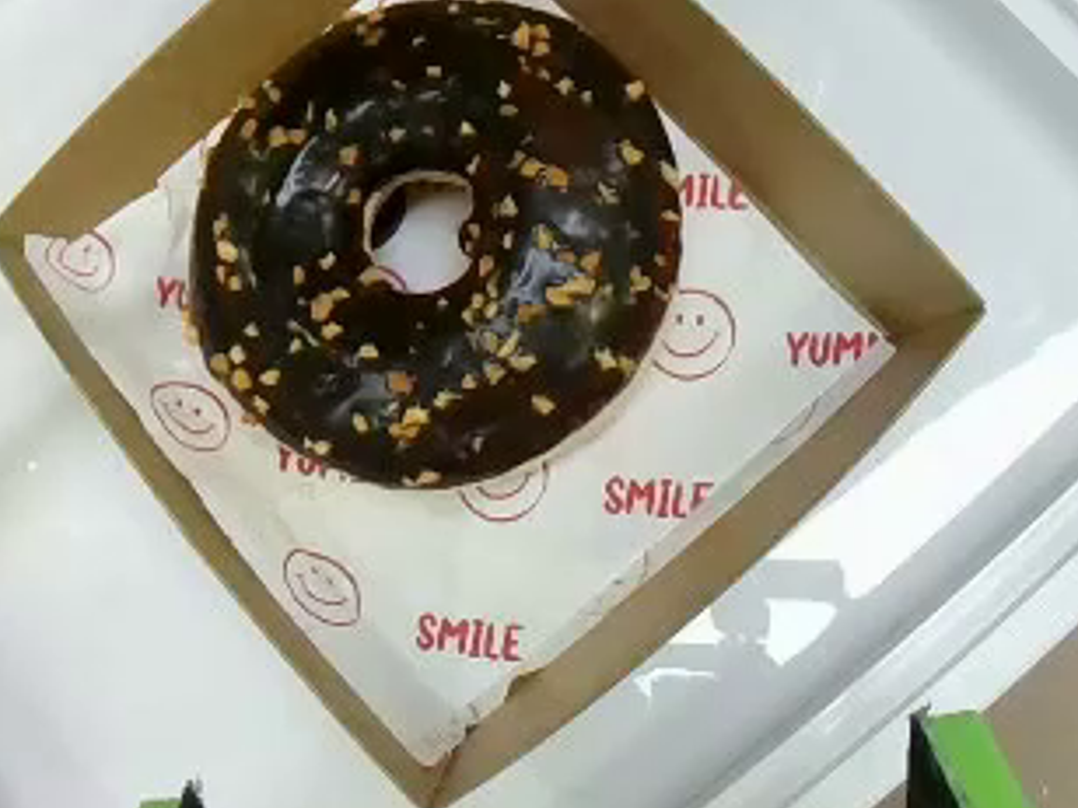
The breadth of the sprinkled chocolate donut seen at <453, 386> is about 8.8 centimetres.
